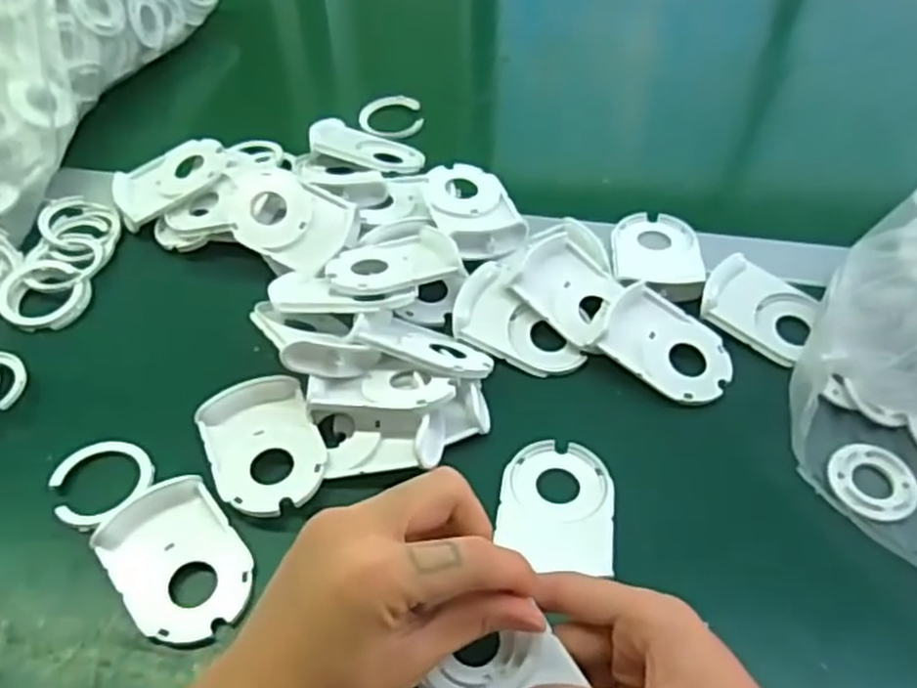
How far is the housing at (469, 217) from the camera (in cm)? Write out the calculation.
Endpoints: (443, 165), (500, 257)
Physical size ≈ 7.4 cm
Size in the image = √((500 - 443)² + (257 - 165)²) = 108 px
Focal length ≈ 770 px
Distance from the camera = focal length × physical size / size in the image = 770 × 7.4 / 108 = 52.8 cm
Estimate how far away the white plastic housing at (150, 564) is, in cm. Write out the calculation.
Endpoints: (125, 505), (211, 637)
Physical size ≈ 7.7 cm
Size in the image = √((211 - 125)² + (637 - 505)²) = 158 px
Distance from the camera = focal length × physical size / size in the image = 770 × 7.7 / 158 = 37.5 cm
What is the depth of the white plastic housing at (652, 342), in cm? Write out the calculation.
Endpoints: (606, 312), (723, 393)
Physical size ≈ 8.3 cm
Size in the image = √((723 - 606)² + (393 - 312)²) = 142 px
Distance from the camera = focal length × physical size / size in the image = 770 × 8.3 / 142 = 45.0 cm
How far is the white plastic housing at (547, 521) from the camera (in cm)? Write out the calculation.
Endpoints: (551, 440), (551, 572)
Physical size ≈ 6.8 cm
Size in the image = 572 - 440 = 132 px
Distance from the camera = focal length × physical size / size in the image = 770 × 6.8 / 132 = 39.7 cm
